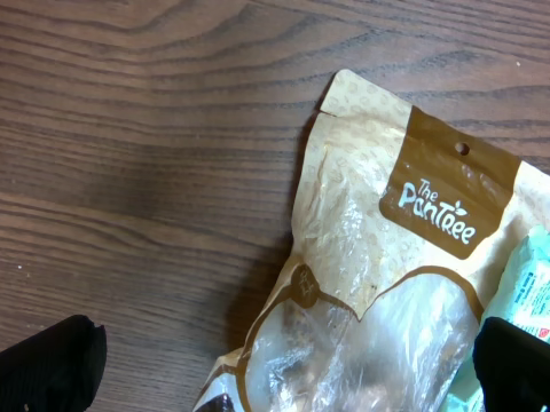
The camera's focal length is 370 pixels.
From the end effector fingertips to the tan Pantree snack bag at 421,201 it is 11.8 cm.
